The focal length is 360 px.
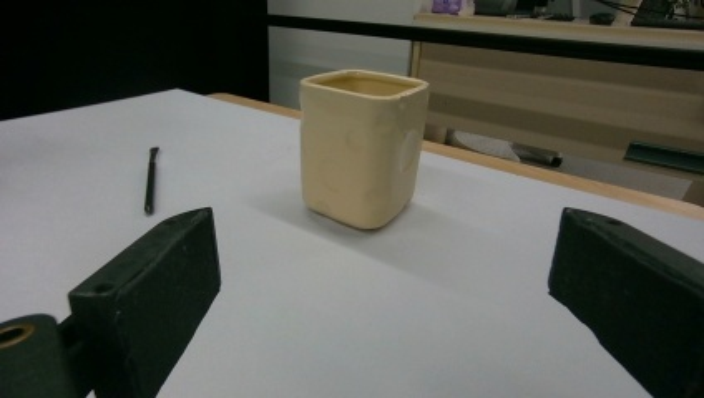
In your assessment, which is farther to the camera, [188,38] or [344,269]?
[188,38]

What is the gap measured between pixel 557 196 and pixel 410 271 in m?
0.205

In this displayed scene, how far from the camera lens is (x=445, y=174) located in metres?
0.393

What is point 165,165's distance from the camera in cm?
38.4

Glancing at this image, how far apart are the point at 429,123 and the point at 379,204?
1.369 meters

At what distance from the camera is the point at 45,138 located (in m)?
0.432

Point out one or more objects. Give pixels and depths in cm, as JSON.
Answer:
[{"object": "brush", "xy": [151, 179], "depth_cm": 34.3}, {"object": "cup", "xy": [362, 148], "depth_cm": 24.9}]

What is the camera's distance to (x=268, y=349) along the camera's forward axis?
0.190m

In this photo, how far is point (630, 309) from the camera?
0.227 feet

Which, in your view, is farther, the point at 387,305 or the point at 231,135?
the point at 231,135

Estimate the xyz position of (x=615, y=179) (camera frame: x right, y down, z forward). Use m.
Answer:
(1.418, -0.100, 1.926)

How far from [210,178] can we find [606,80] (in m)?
1.314

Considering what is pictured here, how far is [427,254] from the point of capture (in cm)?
26.7

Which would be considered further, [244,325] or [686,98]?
[686,98]

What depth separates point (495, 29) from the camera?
117.1 centimetres

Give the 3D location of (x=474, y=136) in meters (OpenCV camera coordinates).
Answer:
(0.710, -0.358, 2.090)

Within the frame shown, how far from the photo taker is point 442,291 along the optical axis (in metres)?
0.234

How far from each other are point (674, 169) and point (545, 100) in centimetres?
45.9
